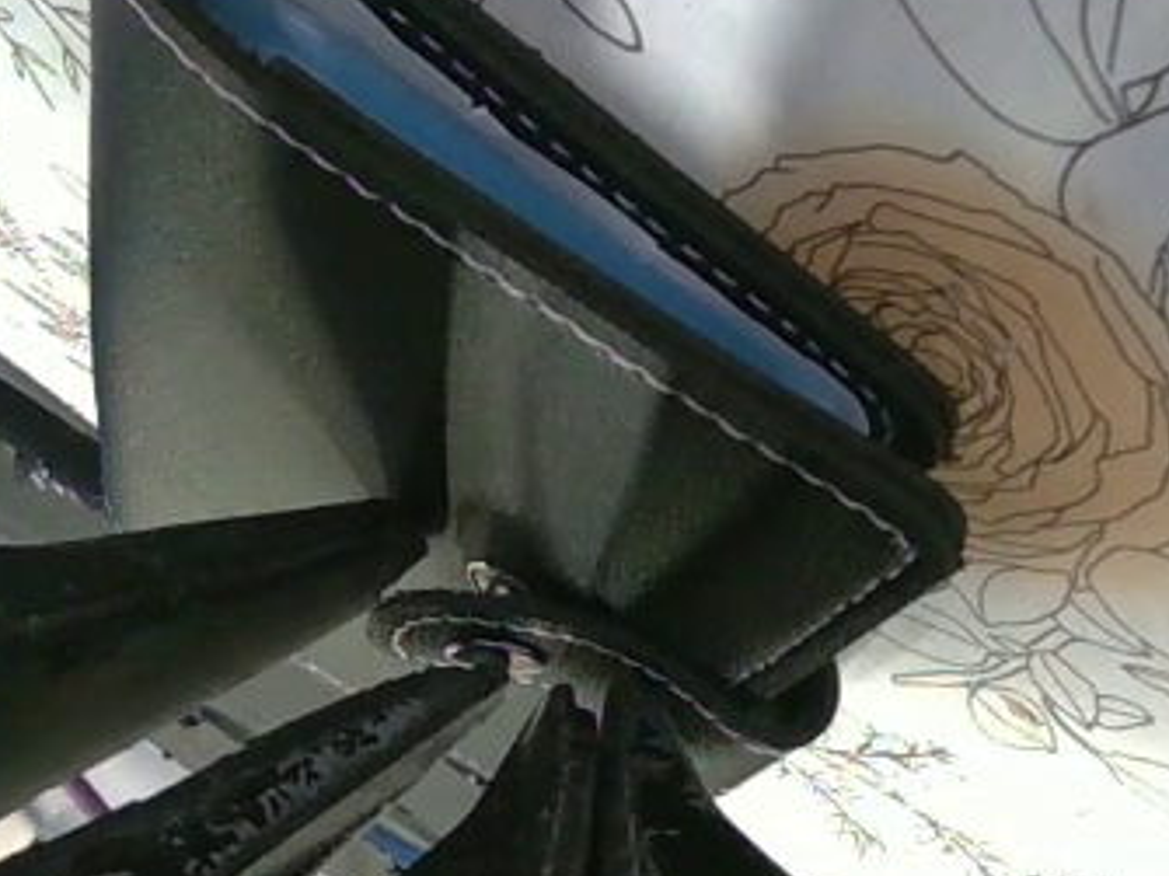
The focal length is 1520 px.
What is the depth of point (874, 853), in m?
0.176
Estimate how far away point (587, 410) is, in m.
0.113
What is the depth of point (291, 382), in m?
0.135
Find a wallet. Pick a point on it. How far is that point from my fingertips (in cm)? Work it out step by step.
Where the fingertips would meet: at (603, 709), depth ≈ 14.9 cm
Wallet: at (448, 315), depth ≈ 11.4 cm
Forward = object depth - fingertip depth = 11.4 - 14.9 = -3.5 cm
Right of the fingertips ≈ -1.1 cm
Down from the fingertips ≈ -3.4 cm
Straight-line distance = √(forward² + right² + down²) = √((-3.5)² + (-1.1)² + (-3.4)²) = 5.0 cm
